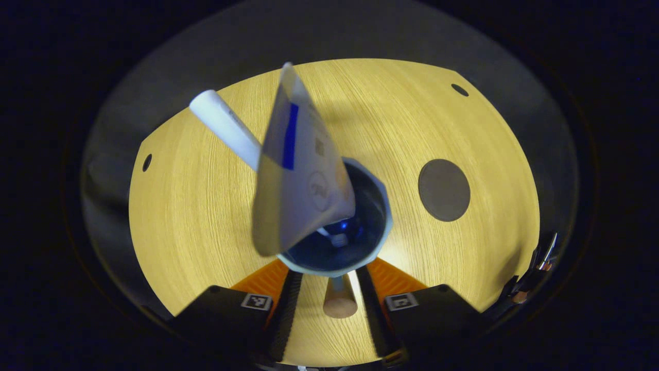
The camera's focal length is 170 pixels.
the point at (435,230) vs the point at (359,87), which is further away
The point at (359,87)
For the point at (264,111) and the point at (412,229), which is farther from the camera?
The point at (264,111)
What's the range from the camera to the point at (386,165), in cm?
31.0 cm
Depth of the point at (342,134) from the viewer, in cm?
32.4 cm
